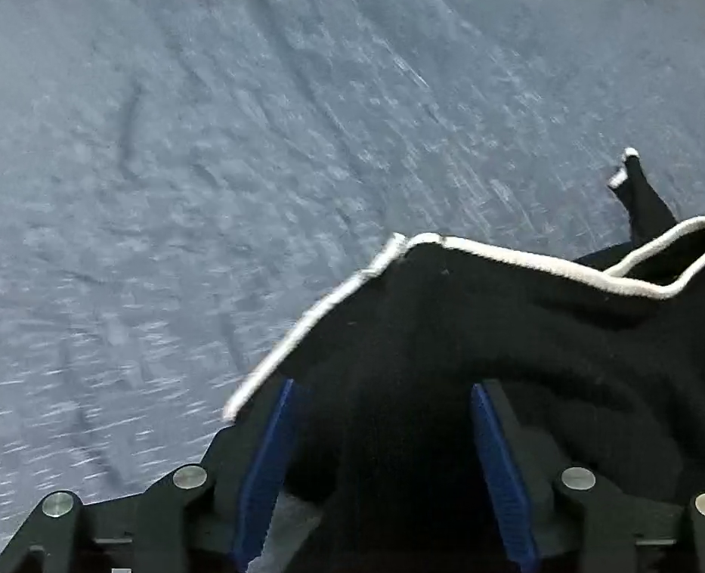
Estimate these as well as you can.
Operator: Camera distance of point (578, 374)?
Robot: ~14.3 centimetres
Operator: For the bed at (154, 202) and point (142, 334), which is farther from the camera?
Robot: the bed at (154, 202)
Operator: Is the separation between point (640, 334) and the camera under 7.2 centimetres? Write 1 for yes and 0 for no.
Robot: 0
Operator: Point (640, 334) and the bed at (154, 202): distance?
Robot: ~28.2 centimetres
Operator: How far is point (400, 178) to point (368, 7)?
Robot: ~25.3 centimetres
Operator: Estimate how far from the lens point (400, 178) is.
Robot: ~31.0 centimetres
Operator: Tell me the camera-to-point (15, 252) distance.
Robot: ~25.2 centimetres
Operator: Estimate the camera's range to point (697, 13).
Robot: ~54.7 centimetres
